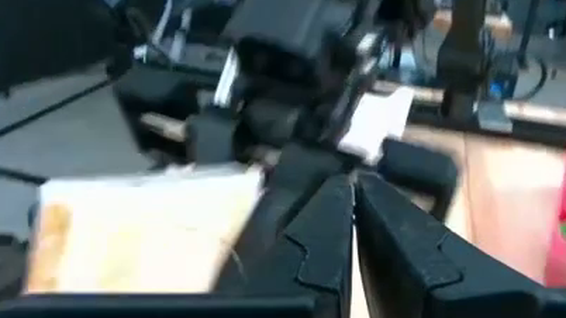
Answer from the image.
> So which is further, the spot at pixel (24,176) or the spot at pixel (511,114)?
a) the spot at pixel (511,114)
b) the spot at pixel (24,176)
b)
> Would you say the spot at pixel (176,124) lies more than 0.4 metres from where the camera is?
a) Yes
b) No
b)
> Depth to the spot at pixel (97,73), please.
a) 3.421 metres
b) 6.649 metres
a)
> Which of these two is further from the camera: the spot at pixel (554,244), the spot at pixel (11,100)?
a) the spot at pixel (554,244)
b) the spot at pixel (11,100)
b)
